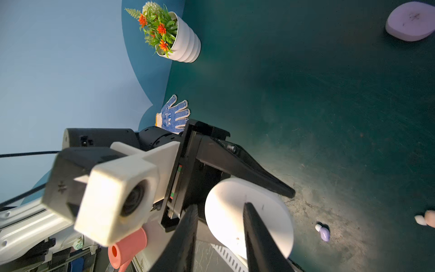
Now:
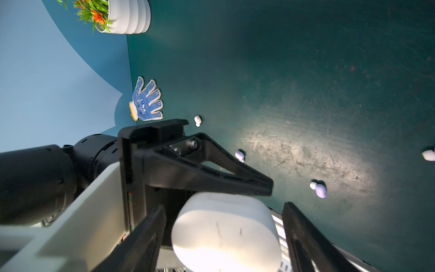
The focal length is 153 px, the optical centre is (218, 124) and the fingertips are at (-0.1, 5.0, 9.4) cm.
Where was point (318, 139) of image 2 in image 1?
[327, 185]
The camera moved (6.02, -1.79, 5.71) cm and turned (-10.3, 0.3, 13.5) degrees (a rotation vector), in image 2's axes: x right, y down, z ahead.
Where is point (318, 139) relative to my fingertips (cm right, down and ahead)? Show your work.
In image 1: (327, 185)
Lens distortion: small
With the camera's turn undone = (327, 185) rotated by (10.3, -0.3, -13.5) degrees = (329, 130)
Parallax in x = 329 - 318 = 11 px
Pixels from centre = 329 - 218 = 111 px
Depth = (focal length * move right - pixels from centre * move ahead) / parallax = (153 * 6.02 - 111 * 5.71) / 11 = (921.06 - 633.81) / 11 = 287.25 / 11 = 26.1 cm
Right of the camera ≈ 17.1 cm
Down from the camera ≈ 2.4 cm
From the fingertips = (right, down, depth) - fingertips = (17.1, 2.4, 26.1) - (-0.1, 5.0, 9.4) = (17.2, -2.6, 16.7) cm
Between the fingers? no
